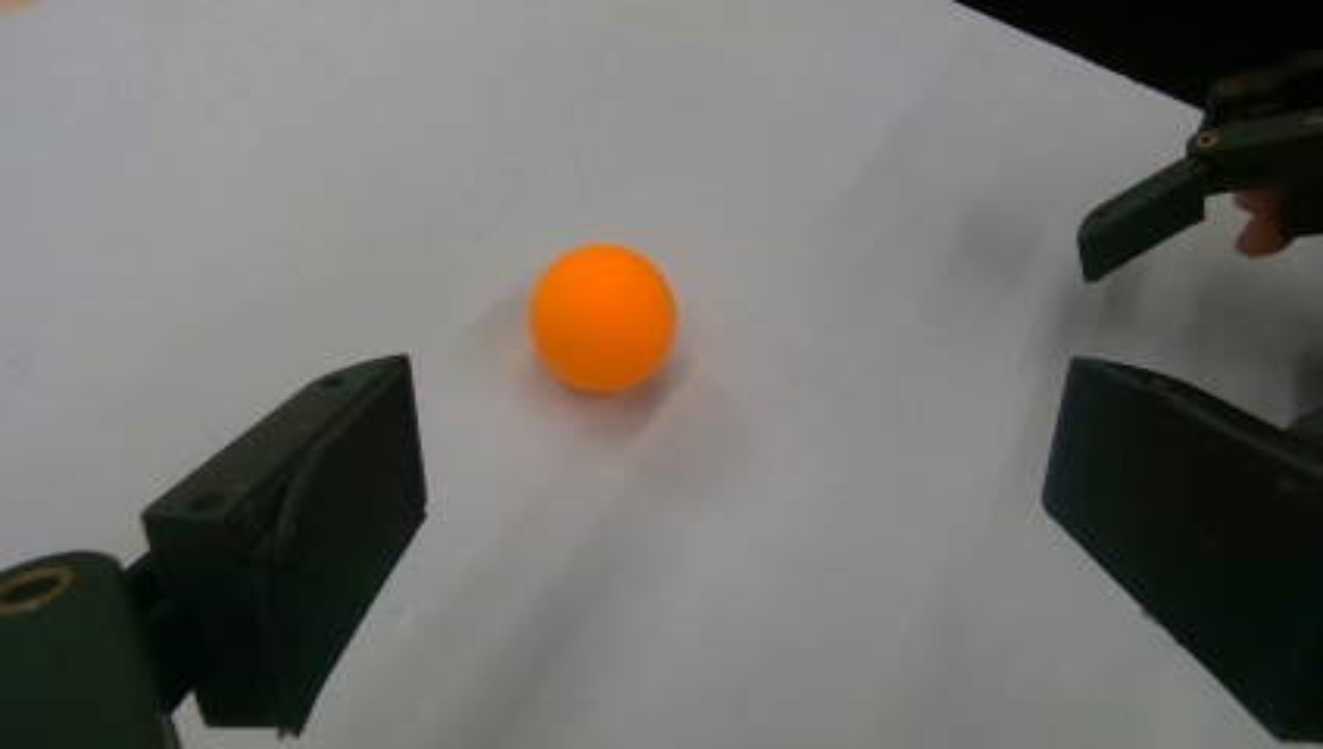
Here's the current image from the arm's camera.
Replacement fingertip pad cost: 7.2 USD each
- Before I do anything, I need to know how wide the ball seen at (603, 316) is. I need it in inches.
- 1.5 inches
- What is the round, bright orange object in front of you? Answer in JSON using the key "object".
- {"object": "ball"}
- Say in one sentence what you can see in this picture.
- An orange ball rests on a pale, flat surface between two dark gripper jaws, with another dark gripper-like device and a bit of a hand at the upper right.
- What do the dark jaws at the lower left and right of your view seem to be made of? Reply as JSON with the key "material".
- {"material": "plastic"}
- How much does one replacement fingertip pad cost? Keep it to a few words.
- 7.2 USD each
